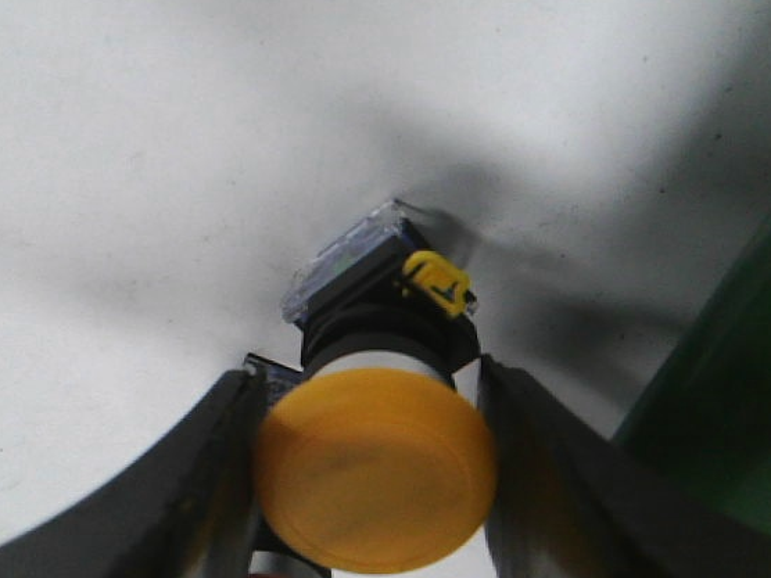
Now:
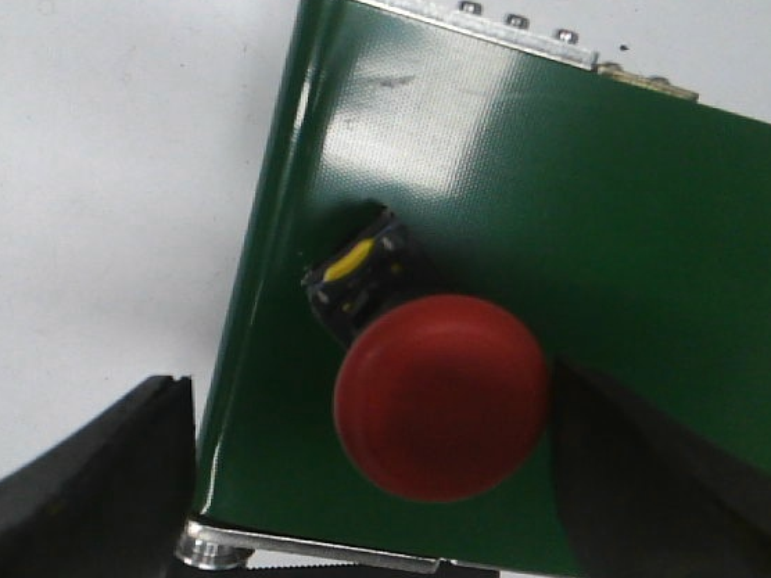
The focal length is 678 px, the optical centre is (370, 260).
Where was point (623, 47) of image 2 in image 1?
out of view
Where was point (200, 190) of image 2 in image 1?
[561, 93]
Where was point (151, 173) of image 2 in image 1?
[495, 56]
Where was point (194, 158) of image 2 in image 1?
[569, 40]
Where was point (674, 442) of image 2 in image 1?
on the gripper
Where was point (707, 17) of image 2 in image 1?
out of view
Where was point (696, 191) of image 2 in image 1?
out of view
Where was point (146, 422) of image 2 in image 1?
on the gripper
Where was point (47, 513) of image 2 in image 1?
on the gripper
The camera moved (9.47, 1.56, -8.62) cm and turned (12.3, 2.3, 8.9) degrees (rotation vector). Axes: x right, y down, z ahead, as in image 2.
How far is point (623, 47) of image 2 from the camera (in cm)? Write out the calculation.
Same point in image 1: out of view, so can't triangulate
Depth by eye: about 25.3 cm
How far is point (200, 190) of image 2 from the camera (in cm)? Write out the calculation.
Same point in image 1: (561, 93)
Lens distortion: small
Corrected for the turn = (561, 93) rotated by (-12.3, -2.3, -8.9) degrees = (510, 218)
Shift in x = 510 - 200 = 310 px
Pixels from centre = 510 - 370 = 140 px
Depth = (focal length * move right - pixels from centre * move ahead) / shift = (678 * 9.47 - 140 * (-8.62)) / 310 = (6420.66 - (-1206.8)) / 310 = 7627.46 / 310 = 24.6 cm
